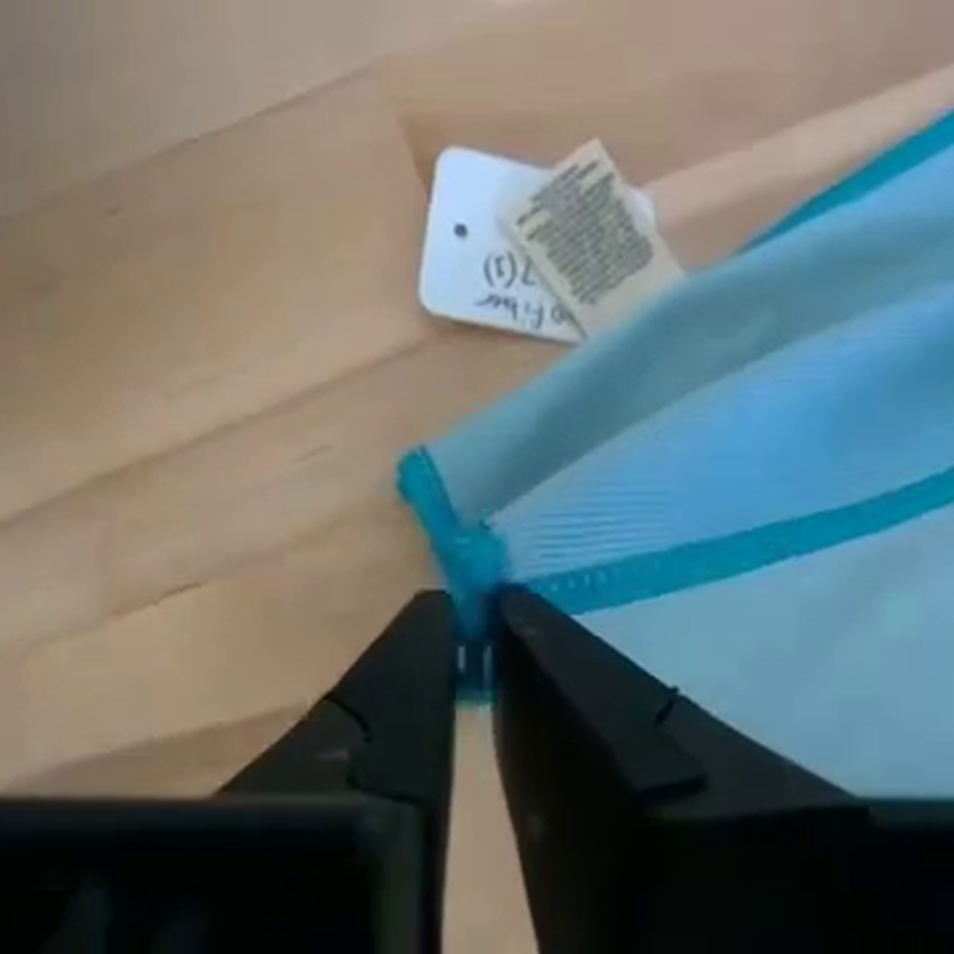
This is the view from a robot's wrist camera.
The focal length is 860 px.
Which way and how far, on each of its three axes, should the hand travel to reach the white tag at (480, 282)?
(A) right: 0.011 m, down: 0.034 m, forward: 0.086 m
(B) right: 0.011 m, up: 0.034 m, forward: 0.086 m
(B)
With respect to the gripper, is the light blue towel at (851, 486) located on the left or on the right?
(A) left
(B) right
(B)
After a 0.1 m push forward along its pointing axis, is the end effector still shy of the light blue towel?
(A) No
(B) Yes
(A)
